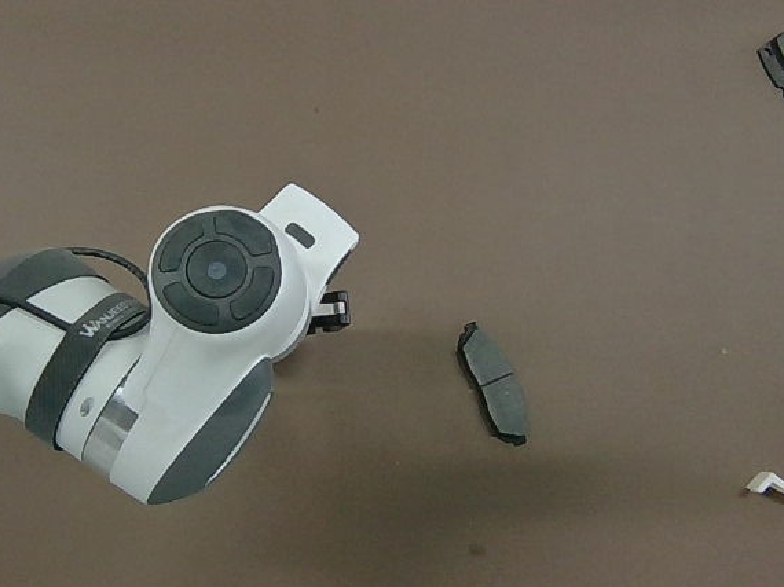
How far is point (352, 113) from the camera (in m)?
0.900
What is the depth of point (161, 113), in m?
0.899
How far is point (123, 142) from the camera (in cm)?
89.7
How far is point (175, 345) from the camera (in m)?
0.507
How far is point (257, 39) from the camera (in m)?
0.915
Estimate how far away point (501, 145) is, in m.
0.898
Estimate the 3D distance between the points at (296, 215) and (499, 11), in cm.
39.4
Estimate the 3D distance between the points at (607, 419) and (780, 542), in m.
0.188
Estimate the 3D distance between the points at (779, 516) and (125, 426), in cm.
63.4
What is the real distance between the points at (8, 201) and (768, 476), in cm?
74.5
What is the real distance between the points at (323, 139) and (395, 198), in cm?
8.9
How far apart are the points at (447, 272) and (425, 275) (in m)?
0.021
